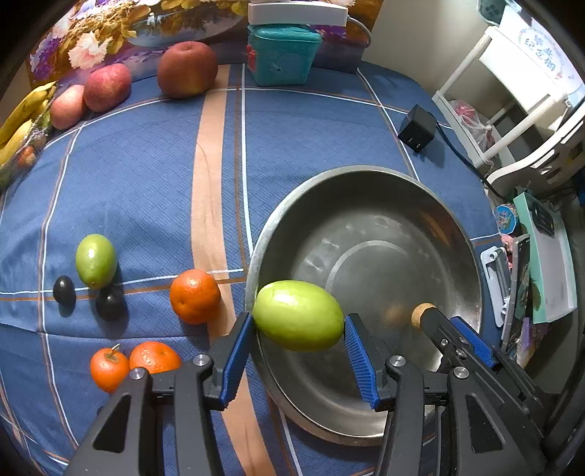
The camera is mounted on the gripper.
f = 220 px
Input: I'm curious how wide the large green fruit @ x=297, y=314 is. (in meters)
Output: about 0.047 m
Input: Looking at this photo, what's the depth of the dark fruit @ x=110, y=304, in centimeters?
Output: about 12.1 cm
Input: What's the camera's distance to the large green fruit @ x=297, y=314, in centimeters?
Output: about 10.4 cm
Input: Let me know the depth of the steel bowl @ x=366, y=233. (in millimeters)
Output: about 196 mm
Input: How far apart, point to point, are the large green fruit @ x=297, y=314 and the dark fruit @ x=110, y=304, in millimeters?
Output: about 138 mm
